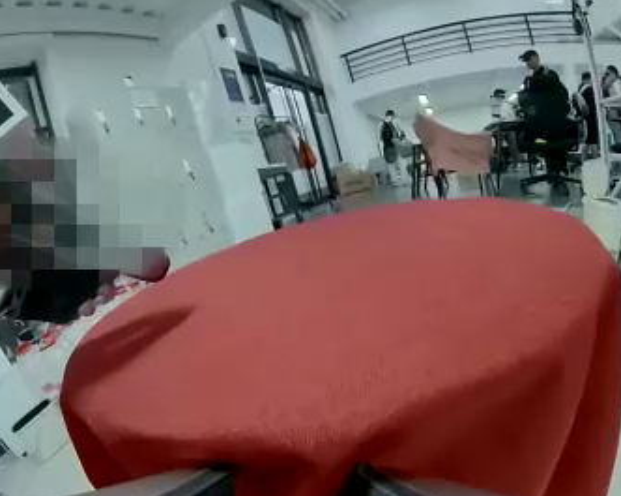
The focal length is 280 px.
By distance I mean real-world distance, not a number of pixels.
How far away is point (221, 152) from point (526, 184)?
285.9 centimetres

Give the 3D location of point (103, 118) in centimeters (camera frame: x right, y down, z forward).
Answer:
(-127.2, -90.2, 158.1)

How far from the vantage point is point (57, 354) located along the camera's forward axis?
1153mm

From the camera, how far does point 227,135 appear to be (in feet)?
10.371

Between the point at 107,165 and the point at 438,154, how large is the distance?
262.1cm

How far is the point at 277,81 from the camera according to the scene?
190.80 inches

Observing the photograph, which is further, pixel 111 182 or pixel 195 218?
pixel 195 218

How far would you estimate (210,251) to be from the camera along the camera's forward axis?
2.174 metres

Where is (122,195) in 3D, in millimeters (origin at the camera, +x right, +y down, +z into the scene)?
(-1163, -388, 1633)

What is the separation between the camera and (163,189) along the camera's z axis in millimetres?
1904

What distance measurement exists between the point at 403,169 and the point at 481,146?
360.8cm

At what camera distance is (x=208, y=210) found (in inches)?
87.68

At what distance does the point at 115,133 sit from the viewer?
1.638 m

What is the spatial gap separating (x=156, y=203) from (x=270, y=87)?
3650 millimetres

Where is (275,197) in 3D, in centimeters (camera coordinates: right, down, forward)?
(-43.2, -64.7, 367.2)

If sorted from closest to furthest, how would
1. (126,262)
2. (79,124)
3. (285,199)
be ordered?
(126,262)
(79,124)
(285,199)

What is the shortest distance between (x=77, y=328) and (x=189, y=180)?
4.308 ft

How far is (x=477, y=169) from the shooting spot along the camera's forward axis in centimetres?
249.1

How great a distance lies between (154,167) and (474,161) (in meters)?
2.616

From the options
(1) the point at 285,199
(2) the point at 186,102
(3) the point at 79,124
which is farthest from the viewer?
(1) the point at 285,199

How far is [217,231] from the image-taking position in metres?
2.278

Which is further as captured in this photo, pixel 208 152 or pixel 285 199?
pixel 285 199
